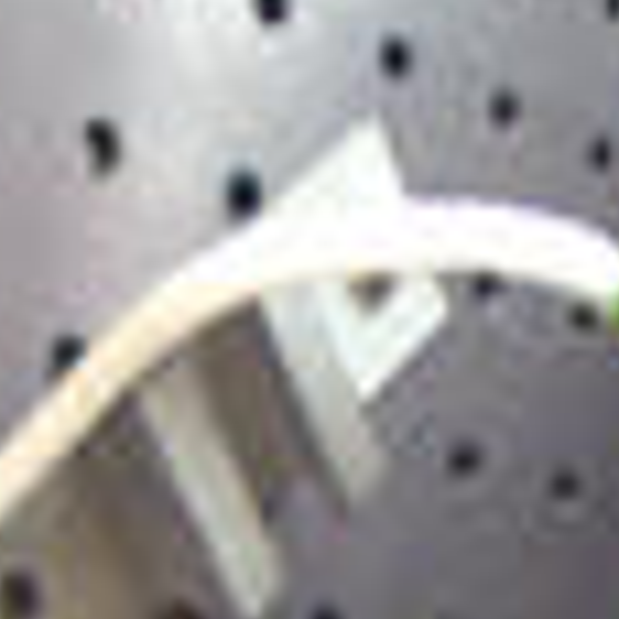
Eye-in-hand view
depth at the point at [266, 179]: 185 mm
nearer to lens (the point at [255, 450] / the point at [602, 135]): the point at [255, 450]
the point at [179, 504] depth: 150 mm
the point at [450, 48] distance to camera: 204 mm
